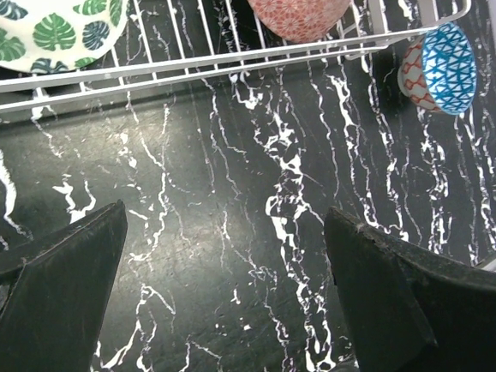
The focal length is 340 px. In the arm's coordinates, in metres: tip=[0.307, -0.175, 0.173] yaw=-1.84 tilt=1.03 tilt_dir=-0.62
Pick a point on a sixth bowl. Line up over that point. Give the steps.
Sixth bowl: at (34, 16)
Where the gripper would land: (135, 200)
Gap right in the image ≈ -0.079 m
Gap up in the image ≈ 0.102 m
Image right, in the arm's axes = (cos(yaw), sin(yaw)) = (cos(-1.84), sin(-1.84)) = (-0.266, -0.964)
Image up, in the arm's axes = (-sin(yaw), cos(yaw)) = (0.964, -0.266)
Move = gap right * image right + gap up * image up = -0.079 * (-0.266, -0.964) + 0.102 * (0.964, -0.266) = (0.119, 0.049) m
Target = tip + move = (0.307, -0.175) + (0.119, 0.049) = (0.426, -0.126) m
Distance to move = sqrt(0.119^2 + 0.049^2) = 0.129 m
Lined up before the move (within 0.02 m)? 0.129 >= 0.02, so no
